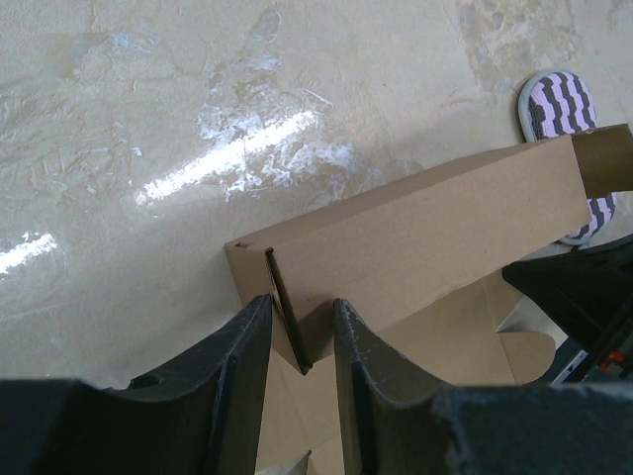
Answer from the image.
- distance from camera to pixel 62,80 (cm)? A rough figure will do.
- approx. 19 cm
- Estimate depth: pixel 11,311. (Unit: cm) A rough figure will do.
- approx. 18 cm
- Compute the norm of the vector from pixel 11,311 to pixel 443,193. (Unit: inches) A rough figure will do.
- approx. 8 in
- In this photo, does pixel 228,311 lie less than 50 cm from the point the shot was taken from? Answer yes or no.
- yes
